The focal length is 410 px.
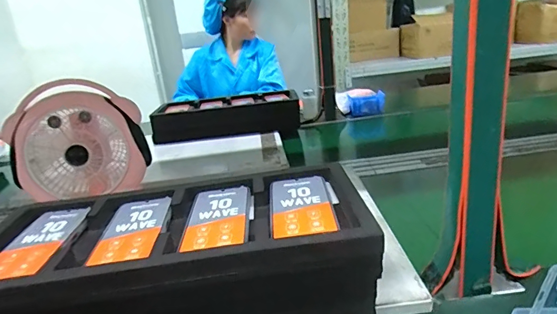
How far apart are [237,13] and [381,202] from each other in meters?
1.200

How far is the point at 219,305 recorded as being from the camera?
0.456 meters

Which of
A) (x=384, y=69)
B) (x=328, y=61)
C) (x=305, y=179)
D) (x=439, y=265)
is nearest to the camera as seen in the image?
(x=439, y=265)

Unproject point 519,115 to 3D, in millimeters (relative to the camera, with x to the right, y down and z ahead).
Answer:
(1451, -252, 2445)

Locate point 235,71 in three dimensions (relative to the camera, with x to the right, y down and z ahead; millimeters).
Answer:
(-192, -378, 1798)

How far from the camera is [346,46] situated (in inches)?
89.59

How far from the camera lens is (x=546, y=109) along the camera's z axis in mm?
2397

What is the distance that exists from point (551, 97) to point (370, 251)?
8.138ft

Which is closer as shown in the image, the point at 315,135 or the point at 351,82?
the point at 315,135

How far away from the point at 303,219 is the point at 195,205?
0.541 feet

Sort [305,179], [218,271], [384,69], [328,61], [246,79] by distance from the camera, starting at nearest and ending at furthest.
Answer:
1. [218,271]
2. [305,179]
3. [328,61]
4. [246,79]
5. [384,69]

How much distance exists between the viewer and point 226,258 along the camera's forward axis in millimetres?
419

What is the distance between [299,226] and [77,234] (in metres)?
0.299

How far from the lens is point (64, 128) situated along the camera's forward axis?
0.809 m

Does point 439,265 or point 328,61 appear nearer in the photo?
point 439,265

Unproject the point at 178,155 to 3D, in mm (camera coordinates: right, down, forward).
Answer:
(-298, -4, 1209)

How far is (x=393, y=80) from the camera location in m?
2.251

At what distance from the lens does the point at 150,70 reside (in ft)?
8.173

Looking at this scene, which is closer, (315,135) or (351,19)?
(315,135)

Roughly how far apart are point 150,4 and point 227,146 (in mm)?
1679

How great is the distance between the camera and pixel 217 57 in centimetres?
182.1

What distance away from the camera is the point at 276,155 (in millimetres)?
1110

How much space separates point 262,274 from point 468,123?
10.98 inches
